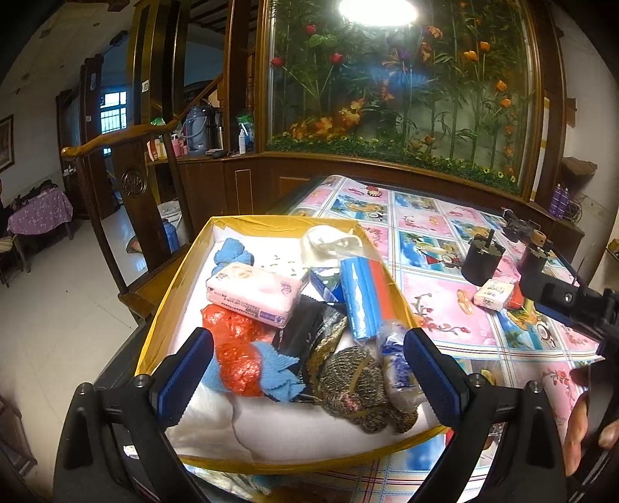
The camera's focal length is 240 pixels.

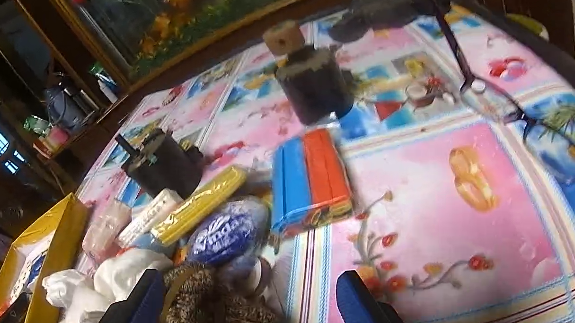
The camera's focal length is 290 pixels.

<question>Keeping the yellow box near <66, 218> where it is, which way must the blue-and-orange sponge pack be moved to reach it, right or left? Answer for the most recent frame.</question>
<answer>left</answer>
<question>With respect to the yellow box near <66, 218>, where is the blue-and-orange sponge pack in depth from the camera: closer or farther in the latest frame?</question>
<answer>closer</answer>
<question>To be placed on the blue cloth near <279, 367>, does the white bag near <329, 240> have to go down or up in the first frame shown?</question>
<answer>down</answer>
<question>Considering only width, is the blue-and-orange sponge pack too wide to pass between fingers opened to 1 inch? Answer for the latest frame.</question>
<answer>yes</answer>
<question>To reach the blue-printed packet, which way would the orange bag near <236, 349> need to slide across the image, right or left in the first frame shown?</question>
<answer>right</answer>
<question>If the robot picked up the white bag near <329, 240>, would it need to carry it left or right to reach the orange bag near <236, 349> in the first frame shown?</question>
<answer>left</answer>
